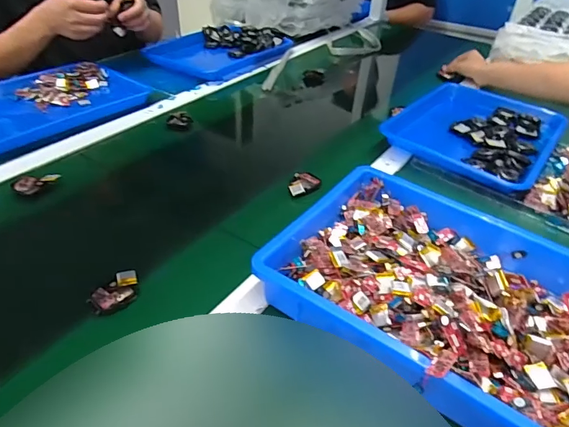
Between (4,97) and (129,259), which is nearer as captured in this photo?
(4,97)

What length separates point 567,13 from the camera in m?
1.07

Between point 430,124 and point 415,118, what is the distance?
37 mm

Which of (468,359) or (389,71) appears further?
(389,71)

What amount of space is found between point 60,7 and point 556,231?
931 mm

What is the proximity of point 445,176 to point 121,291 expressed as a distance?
50.3 centimetres

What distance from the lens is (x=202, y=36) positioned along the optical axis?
43.72 inches

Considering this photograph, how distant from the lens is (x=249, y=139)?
7.850 feet

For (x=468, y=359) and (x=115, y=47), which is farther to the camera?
(x=115, y=47)

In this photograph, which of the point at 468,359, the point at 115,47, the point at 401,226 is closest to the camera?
the point at 468,359

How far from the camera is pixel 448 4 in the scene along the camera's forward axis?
1.86m

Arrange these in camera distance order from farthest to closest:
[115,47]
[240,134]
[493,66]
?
[240,134] > [115,47] > [493,66]

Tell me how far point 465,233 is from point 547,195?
18.3 cm

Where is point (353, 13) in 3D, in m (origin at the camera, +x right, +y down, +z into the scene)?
(0.216, -0.621, 1.311)

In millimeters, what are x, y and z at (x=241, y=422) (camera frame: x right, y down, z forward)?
(-42, 204, 411)

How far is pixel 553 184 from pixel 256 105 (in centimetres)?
183.5

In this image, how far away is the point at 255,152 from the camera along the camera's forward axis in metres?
2.42

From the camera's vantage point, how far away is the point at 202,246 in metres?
0.54

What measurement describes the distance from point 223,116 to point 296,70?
119.4cm

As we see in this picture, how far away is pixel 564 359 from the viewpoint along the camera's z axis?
0.37 metres

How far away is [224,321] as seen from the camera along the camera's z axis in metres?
0.44

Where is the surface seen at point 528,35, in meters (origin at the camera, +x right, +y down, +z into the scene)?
(0.537, -0.393, 0.929)

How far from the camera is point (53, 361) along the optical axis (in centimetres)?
41.1
